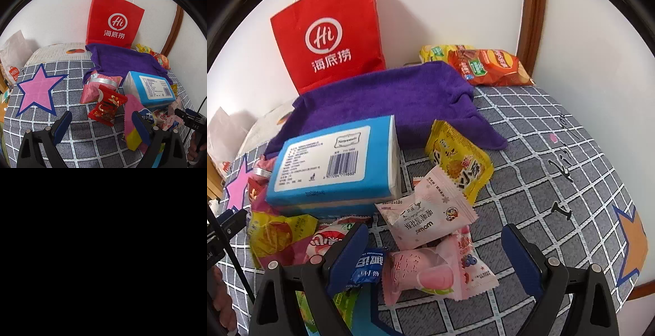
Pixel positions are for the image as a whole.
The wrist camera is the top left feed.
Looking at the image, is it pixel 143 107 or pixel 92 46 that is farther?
pixel 92 46

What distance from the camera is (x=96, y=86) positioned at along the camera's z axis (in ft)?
0.490

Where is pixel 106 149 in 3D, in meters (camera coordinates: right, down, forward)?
(0.009, 0.111, 0.117)

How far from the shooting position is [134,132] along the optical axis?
3.90 inches

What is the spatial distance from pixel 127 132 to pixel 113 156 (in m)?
0.061

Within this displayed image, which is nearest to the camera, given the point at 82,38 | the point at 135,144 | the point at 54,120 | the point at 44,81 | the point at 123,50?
the point at 135,144

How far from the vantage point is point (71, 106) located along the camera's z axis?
15.9cm

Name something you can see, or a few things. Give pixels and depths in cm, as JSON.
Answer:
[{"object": "red foil packet", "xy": [107, 106], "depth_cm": 13.5}, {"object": "checked sheet", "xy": [80, 142], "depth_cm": 11.7}]

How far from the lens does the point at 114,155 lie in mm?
111

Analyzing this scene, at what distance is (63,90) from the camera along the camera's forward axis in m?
0.177

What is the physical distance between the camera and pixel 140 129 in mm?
77

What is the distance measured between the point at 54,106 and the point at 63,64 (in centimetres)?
14.6

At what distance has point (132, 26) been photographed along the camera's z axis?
0.831 ft

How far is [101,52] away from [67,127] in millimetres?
305

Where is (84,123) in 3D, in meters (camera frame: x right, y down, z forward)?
(-0.034, 0.067, 0.141)

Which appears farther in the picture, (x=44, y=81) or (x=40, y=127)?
(x=44, y=81)

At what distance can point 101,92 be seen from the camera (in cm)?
13.6

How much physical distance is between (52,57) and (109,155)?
0.353 m
